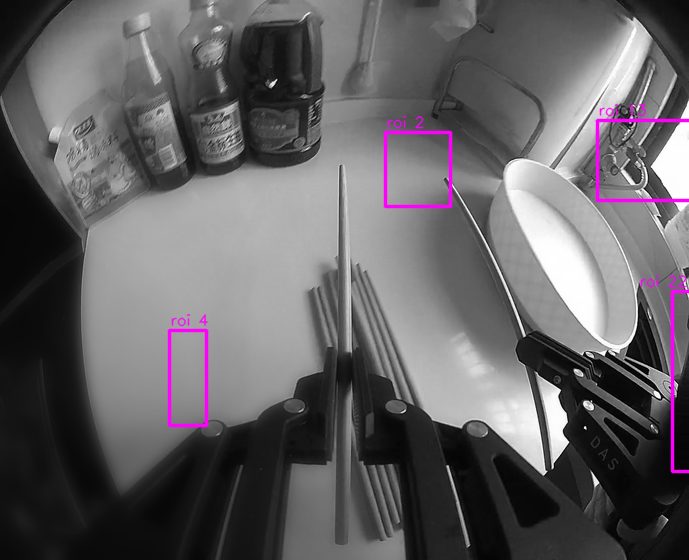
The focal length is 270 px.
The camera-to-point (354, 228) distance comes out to 281 millimetres.
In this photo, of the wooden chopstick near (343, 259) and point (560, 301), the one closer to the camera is the wooden chopstick near (343, 259).
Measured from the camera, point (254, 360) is 208 millimetres away.
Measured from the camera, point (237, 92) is 225 millimetres away.
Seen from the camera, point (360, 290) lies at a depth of 242 millimetres.
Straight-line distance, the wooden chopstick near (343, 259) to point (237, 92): 253 millimetres.
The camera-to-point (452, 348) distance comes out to 232 millimetres.
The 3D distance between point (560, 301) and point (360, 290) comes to 192 millimetres.
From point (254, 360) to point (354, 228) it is 170 millimetres.
